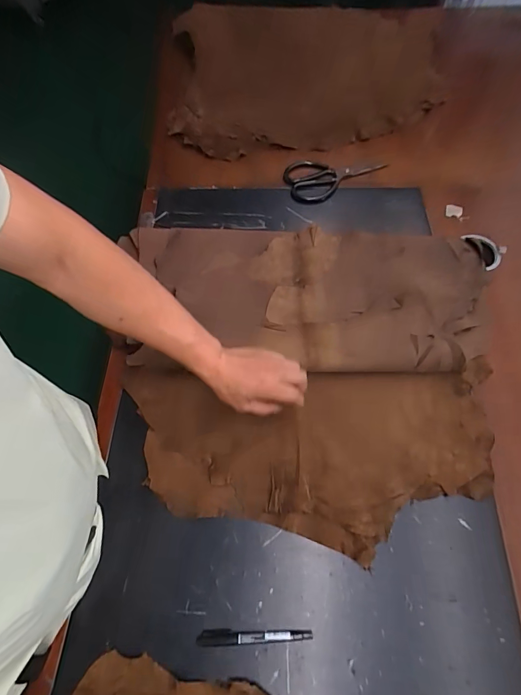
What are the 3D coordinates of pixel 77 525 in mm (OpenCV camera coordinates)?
(-163, 158, 310)

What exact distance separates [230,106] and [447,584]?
123.9 cm

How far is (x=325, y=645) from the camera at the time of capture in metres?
0.43

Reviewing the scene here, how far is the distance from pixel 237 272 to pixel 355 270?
0.21 meters

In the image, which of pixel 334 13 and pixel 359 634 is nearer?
pixel 359 634

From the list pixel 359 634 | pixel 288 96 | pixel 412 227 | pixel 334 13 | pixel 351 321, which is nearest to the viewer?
pixel 359 634

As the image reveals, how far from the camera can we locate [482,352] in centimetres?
63.2

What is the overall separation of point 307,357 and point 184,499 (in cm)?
28.2

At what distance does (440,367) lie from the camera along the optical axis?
57.6 cm

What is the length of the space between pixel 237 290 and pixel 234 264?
55 millimetres

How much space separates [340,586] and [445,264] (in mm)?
556

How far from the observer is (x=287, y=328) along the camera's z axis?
0.59m

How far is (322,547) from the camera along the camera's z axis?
0.48m

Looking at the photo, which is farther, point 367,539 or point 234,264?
point 234,264

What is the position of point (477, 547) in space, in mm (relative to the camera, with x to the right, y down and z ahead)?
(298, 276, 484)

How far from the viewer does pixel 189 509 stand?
0.50m

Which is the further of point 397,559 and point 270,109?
point 270,109

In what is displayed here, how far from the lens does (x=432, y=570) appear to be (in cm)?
47.3

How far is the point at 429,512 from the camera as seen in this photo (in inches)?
19.79

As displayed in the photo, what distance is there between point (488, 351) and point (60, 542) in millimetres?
692

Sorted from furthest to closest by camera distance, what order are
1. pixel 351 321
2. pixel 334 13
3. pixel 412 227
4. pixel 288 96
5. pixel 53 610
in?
pixel 334 13 > pixel 288 96 > pixel 412 227 > pixel 351 321 > pixel 53 610

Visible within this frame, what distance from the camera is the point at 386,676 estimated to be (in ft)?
1.38

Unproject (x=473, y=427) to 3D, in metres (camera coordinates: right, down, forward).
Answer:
(0.337, 0.127, 0.560)
